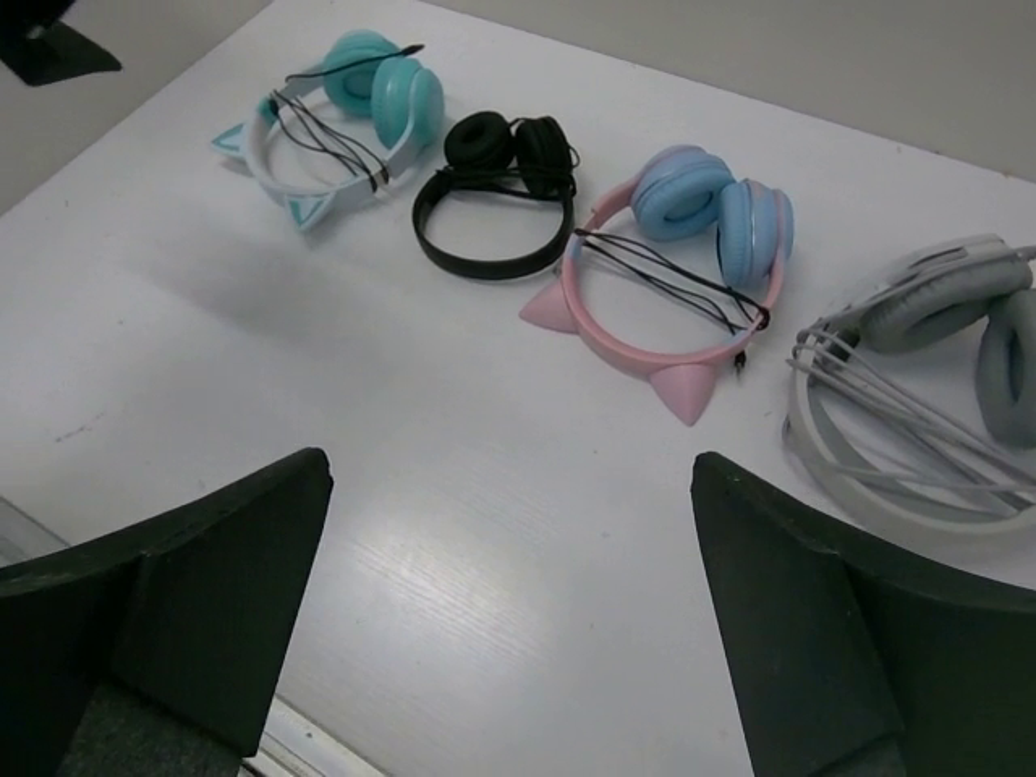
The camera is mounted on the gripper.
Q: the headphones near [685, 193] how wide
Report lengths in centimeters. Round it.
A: 18 cm
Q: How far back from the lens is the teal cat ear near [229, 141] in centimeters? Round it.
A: 64 cm
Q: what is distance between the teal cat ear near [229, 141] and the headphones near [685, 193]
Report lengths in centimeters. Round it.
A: 46 cm
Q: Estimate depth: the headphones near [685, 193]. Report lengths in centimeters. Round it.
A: 52 cm
